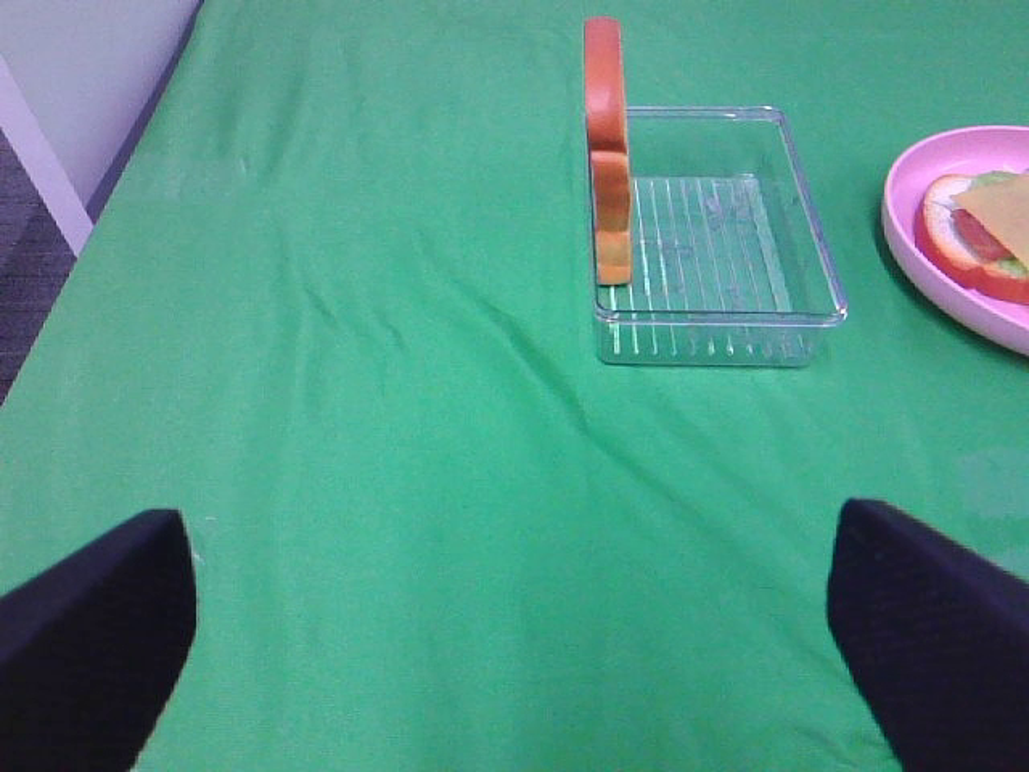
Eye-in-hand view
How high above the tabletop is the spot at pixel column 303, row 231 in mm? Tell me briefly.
Its height is 0 mm.
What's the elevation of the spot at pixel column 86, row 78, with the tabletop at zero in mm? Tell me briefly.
It's 40 mm up.
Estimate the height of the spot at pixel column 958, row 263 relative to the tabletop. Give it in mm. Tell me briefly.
It's 20 mm up.
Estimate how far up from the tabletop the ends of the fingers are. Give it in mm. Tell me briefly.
The tips are 243 mm up.
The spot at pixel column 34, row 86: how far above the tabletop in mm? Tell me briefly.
It's 64 mm up.
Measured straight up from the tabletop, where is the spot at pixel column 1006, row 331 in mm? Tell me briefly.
Its height is 22 mm.
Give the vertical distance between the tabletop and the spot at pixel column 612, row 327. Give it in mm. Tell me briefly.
Its height is 20 mm.
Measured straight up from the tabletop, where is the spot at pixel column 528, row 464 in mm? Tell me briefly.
Its height is 0 mm.
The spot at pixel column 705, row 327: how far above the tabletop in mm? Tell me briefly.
Its height is 29 mm.
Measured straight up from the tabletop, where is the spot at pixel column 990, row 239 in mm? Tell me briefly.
It's 30 mm up.
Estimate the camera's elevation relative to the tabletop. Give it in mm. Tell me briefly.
The camera is at 356 mm.
